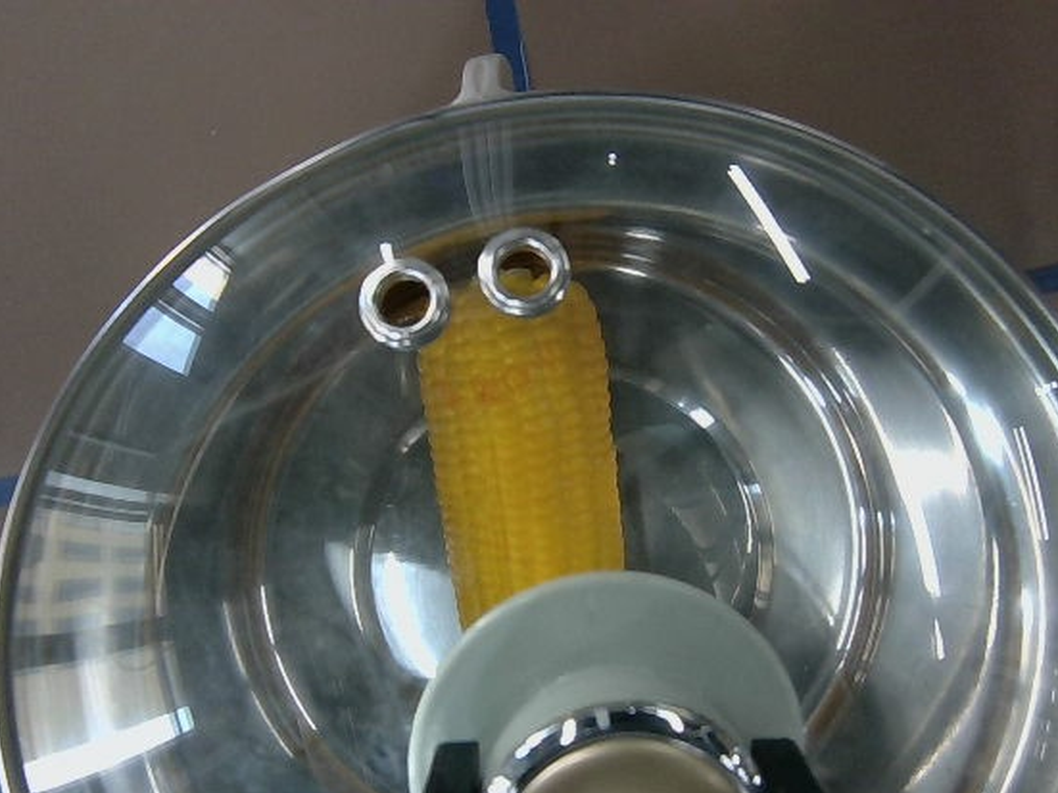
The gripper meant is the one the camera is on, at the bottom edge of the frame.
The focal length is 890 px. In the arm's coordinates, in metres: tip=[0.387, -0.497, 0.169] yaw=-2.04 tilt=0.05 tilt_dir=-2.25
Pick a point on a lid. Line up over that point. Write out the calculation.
Lid: at (874, 452)
Going straight down, the gripper lands at: (615, 788)
Error right in the image: about 0.086 m
Error up in the image: about 0.050 m
Image right, in the arm's axes = (cos(yaw), sin(yaw)) = (cos(-2.04), sin(-2.04)) = (-0.452, -0.892)
Image up, in the arm's axes = (-sin(yaw), cos(yaw)) = (0.892, -0.452)
Move = error right * image right + error up * image up = 0.086 * (-0.452, -0.892) + 0.050 * (0.892, -0.452) = (0.006, -0.099) m
Goal = tip + move = (0.387, -0.497) + (0.006, -0.099) = (0.393, -0.596) m
Length of the move = sqrt(0.006^2 + (-0.099)^2) = 0.099 m
Already lined up (within 0.02 m)? 0.099 >= 0.02, so no
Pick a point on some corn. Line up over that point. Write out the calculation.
Corn: at (515, 388)
Going straight down, the gripper lands at: (615, 788)
Error right in the image: about -0.015 m
Error up in the image: about 0.070 m
Image right, in the arm's axes = (cos(yaw), sin(yaw)) = (cos(-2.04), sin(-2.04)) = (-0.452, -0.892)
Image up, in the arm's axes = (-sin(yaw), cos(yaw)) = (0.892, -0.452)
Move = error right * image right + error up * image up = -0.015 * (-0.452, -0.892) + 0.070 * (0.892, -0.452) = (0.069, -0.018) m
Goal = tip + move = (0.387, -0.497) + (0.069, -0.018) = (0.456, -0.515) m
Length of the move = sqrt(0.069^2 + (-0.018)^2) = 0.071 m
Already lined up (within 0.02 m)? 0.071 >= 0.02, so no
